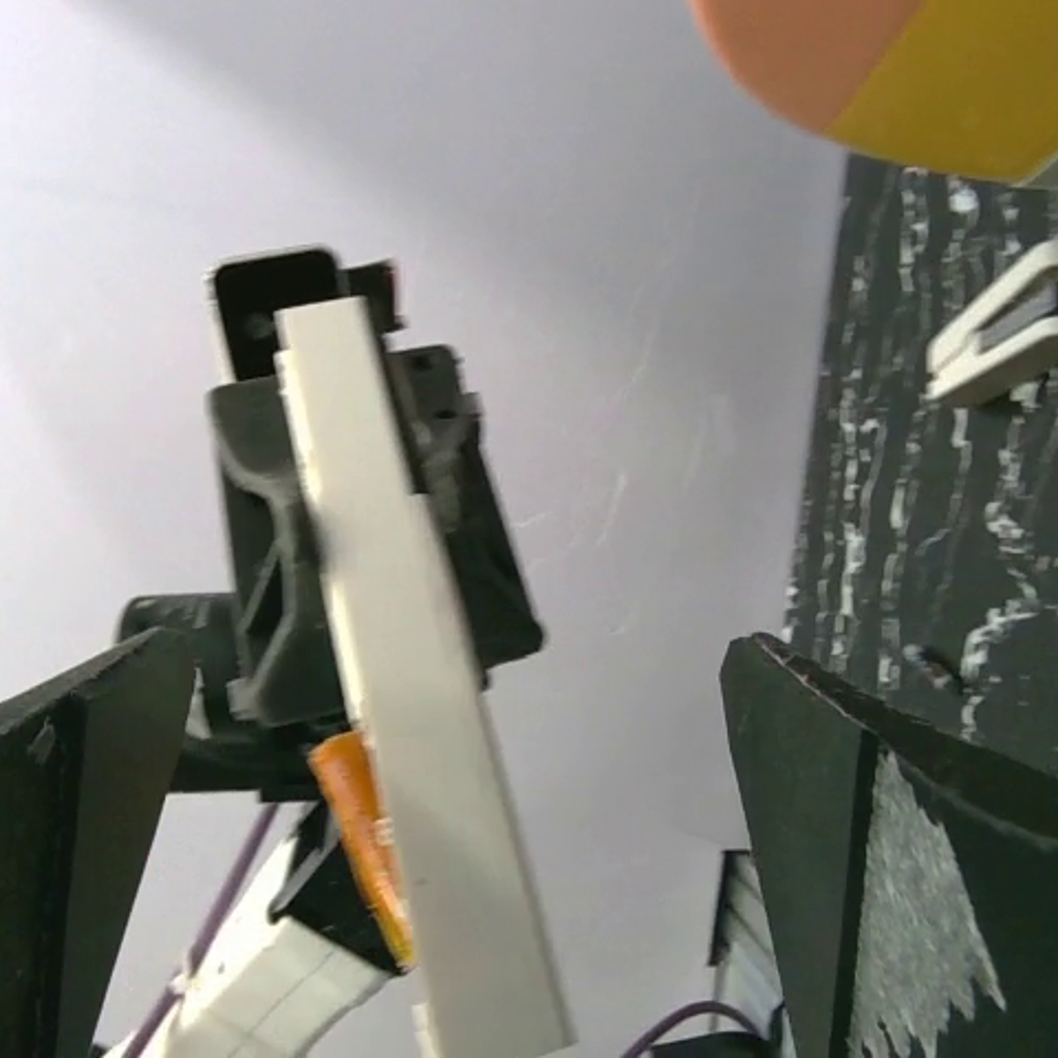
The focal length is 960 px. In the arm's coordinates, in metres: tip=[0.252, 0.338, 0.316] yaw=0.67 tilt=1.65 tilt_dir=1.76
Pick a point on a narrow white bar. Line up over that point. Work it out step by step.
Narrow white bar: pixel (393, 600)
Where the gripper would land: right of the image
Error right in the image ≈ -0.006 m
Error up in the image ≈ 0.026 m
Image right, in the arm's axes = (cos(yaw), sin(yaw)) = (cos(0.67), sin(0.67)) = (0.784, 0.621)
Image up, in the arm's axes = (-sin(yaw), cos(yaw)) = (-0.621, 0.784)
Move = error right × image right + error up × image up = -0.006 × (0.784, 0.621) + 0.026 × (-0.621, 0.784) = (-0.021, 0.017) m
Target = tip + move = (0.252, 0.338) + (-0.021, 0.017) = (0.231, 0.355) m
Length of the move = √((-0.021)² + 0.017²) = 0.027 m
Lined up before moving (within 0.02 m)? 0.027 ≥ 0.02, so no
